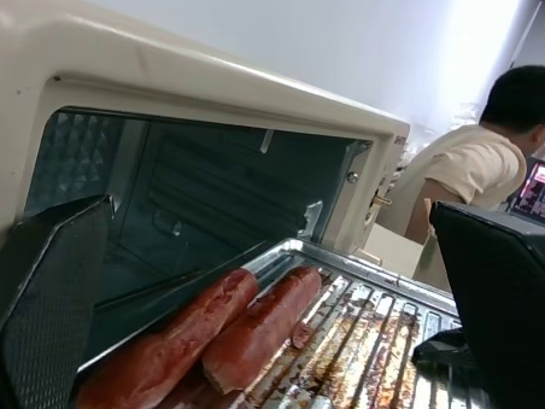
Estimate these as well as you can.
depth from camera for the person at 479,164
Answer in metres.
1.129 m
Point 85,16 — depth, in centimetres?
8.5 cm
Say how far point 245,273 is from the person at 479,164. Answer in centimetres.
100.6 cm
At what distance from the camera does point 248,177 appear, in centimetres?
40.0 cm
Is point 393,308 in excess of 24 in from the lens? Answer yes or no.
no
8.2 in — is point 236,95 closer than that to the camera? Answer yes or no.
yes
